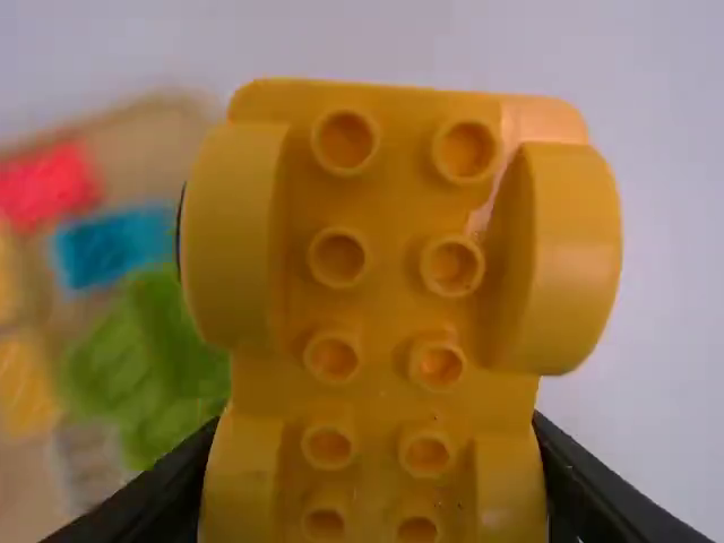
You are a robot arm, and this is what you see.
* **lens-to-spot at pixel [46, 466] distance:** 0.248 metres.
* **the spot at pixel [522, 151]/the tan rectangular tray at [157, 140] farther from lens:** The tan rectangular tray at [157, 140].
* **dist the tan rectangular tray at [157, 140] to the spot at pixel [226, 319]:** 0.216 metres.
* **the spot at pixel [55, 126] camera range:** 0.240 metres.
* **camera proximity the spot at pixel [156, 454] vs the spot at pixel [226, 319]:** The spot at pixel [226, 319].
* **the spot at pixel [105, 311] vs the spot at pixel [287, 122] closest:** The spot at pixel [287, 122].
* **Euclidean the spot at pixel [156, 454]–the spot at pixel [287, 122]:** 0.215 metres.
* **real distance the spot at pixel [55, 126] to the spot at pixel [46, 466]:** 0.191 metres.
